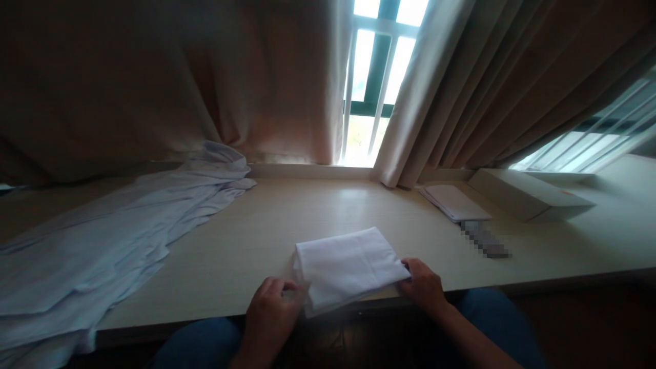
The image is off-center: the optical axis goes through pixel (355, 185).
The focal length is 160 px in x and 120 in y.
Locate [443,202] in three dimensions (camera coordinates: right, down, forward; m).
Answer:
(0.362, 0.092, 0.666)

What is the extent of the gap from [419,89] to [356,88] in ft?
3.13

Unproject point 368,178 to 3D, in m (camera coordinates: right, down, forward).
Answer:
(0.064, -0.047, 0.799)

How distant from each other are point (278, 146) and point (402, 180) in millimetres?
593

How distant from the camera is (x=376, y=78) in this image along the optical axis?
60.9cm

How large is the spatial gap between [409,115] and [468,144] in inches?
15.57

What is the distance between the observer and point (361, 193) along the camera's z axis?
79.3 cm

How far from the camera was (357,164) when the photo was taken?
83.9cm

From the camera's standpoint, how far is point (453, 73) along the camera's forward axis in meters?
0.46

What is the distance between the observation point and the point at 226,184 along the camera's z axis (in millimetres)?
610

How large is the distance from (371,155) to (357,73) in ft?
3.01

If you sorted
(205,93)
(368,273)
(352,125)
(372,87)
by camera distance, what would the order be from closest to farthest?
(368,273) < (205,93) < (372,87) < (352,125)

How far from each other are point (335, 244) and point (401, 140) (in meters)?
0.52

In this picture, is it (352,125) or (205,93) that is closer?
(205,93)

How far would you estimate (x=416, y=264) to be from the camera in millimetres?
379

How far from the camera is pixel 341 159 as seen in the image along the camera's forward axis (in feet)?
2.74

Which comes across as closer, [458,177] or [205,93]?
[205,93]

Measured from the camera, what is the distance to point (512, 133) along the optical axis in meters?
0.70

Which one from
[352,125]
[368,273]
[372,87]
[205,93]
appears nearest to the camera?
[368,273]

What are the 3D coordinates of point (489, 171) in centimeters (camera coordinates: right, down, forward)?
(67.5, -9.8, 81.6)

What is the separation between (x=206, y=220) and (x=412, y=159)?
0.76 metres

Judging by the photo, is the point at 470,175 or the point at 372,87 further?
the point at 470,175

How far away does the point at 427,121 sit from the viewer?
55.5 centimetres
